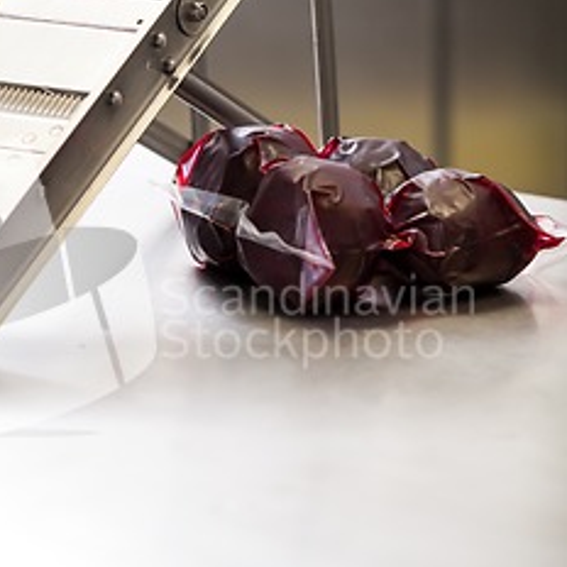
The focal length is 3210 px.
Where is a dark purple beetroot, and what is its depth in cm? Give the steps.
Location: (463, 230)
Opposite edges: (387, 211), (556, 245)
Size in the image = sqrt((556 - 387)**2 + (245 - 211)**2) = 172 px
True size ~ 8.0 cm
Depth = focal length * true size / size in the image = 3210 * 8.0 / 172 = 149.3 cm
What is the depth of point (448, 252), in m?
1.484
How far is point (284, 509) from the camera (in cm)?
126.5
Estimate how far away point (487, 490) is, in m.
1.276
